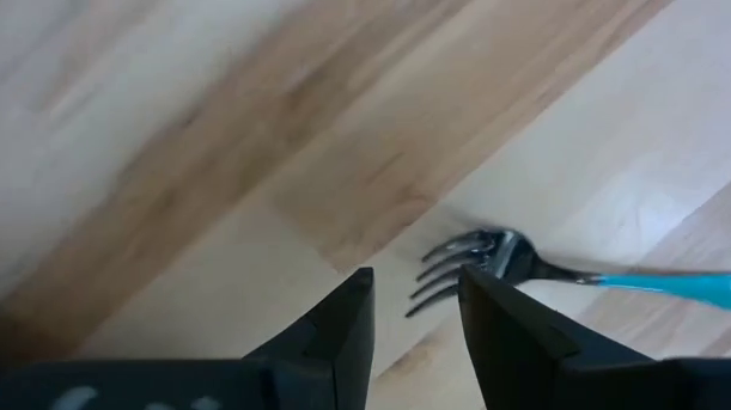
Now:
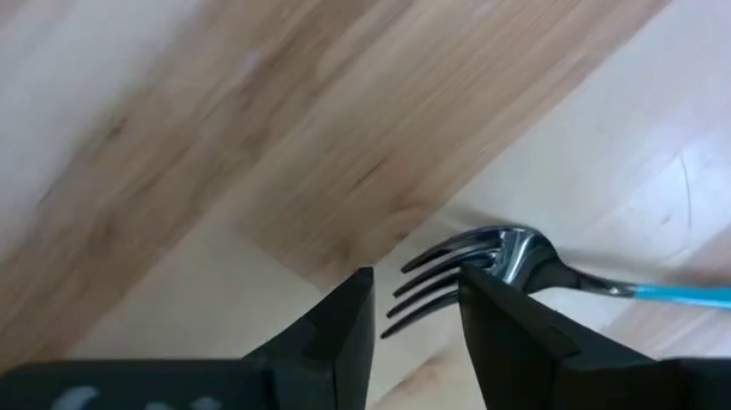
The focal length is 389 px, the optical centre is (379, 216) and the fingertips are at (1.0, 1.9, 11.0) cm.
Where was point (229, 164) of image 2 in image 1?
[274, 153]
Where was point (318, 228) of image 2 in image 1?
[340, 213]
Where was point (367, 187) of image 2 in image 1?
[382, 179]
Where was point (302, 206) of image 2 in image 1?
[328, 192]
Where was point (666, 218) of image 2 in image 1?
[621, 222]
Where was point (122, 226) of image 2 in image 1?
[181, 200]
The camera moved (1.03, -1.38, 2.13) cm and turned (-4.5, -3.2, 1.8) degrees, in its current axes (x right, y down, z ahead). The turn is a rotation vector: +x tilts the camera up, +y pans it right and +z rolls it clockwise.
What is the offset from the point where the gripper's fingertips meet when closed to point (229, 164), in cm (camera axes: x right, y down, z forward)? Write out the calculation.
Same point in image 1: (274, 153)
Lens distortion: small
Corrected for the turn = (274, 153) rotated by (4.5, 3.2, -1.8) degrees = (293, 125)
Parallax in x = 293 - 229 = 64 px
Pixels from centre = 293 - 379 = -86 px
Depth = (focal length × move right - pixels from centre × move ahead) / parallax = (389 × 1.03 - (-86) × 2.13) / 64 = (400.67 - (-183.18)) / 64 = 583.85 / 64 = 9.1 cm
Right of the camera = (x - centre x) × depth / focal length = (229 - 379) × 9.1 / 389 = -3.5 cm
Down from the camera = (y - centre y) × depth / focal length = (164 - 216) × 9.1 / 389 = -1.2 cm
From the fingertips = (right, down, depth) - fingertips = (-3.5, -1.2, 9.1) - (1.0, 1.9, 11.0) = (-4.5, -3.1, -1.9) cm
Between the fingers? no
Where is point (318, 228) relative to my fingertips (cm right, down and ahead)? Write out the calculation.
Same point in image 1: (340, 213)
Lens distortion: small
Corrected for the turn = (340, 213) rotated by (4.5, 3.2, -1.8) degrees = (361, 183)
Parallax in y = 183 - 228 = -45 px
Pixels from centre = 183 - 216 = -33 px
Depth = (focal length × move down - pixels from centre × move ahead) / parallax = (389 × (-1.38) - (-33) × 2.13) / (-45) = (-536.82 - (-70.29)) / (-45) = -466.53 / (-45) = 10.4 cm
Right of the camera = (x - centre x) × depth / focal length = (318 - 379) × 10.4 / 389 = -1.6 cm
Down from the camera = (y - centre y) × depth / focal length = (228 - 216) × 10.4 / 389 = 0.3 cm
From the fingertips = (right, down, depth) - fingertips = (-1.6, 0.3, 10.4) - (1.0, 1.9, 11.0) = (-2.6, -1.6, -0.6) cm
Between the fingers? maybe
